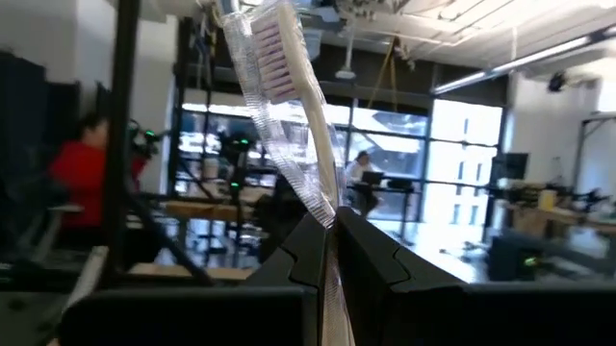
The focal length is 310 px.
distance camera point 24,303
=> 604 millimetres
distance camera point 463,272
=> 3245 millimetres
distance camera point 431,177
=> 4729 millimetres
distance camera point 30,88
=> 2796 millimetres
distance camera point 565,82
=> 4390 millimetres
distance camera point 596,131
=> 3338 millimetres
